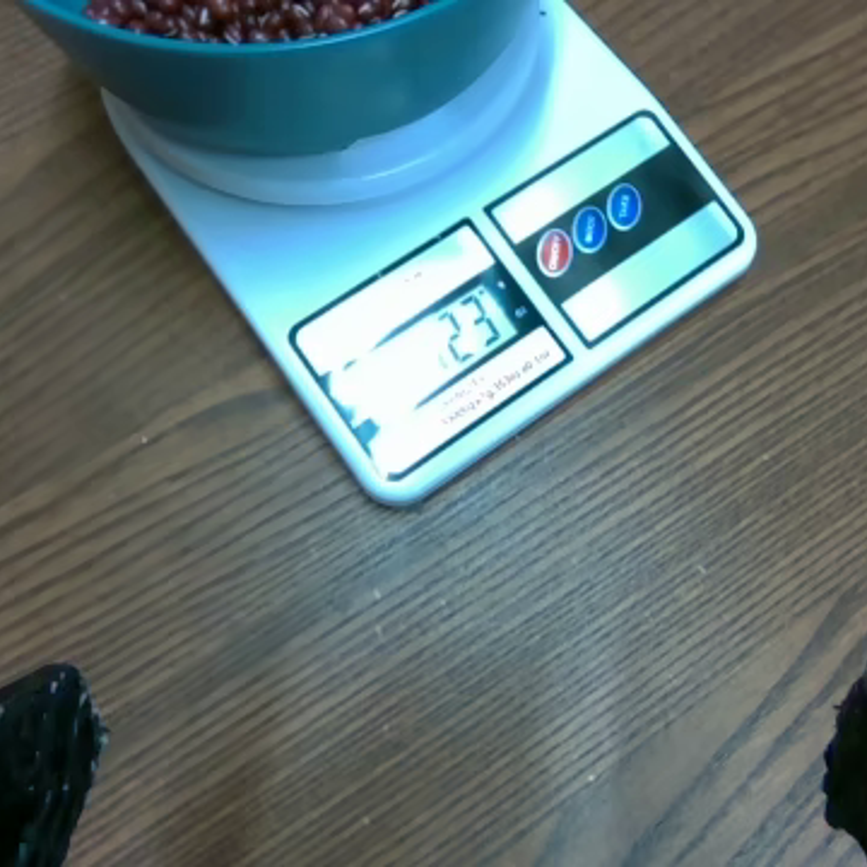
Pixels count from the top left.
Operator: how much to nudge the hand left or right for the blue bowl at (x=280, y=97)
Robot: 1.8 in to the left.
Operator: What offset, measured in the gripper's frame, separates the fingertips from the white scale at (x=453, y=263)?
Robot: About 0.3 in to the left, 0.5 in up and 6.7 in forward.
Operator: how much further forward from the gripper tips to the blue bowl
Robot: 5.0 in in the pointing direction.
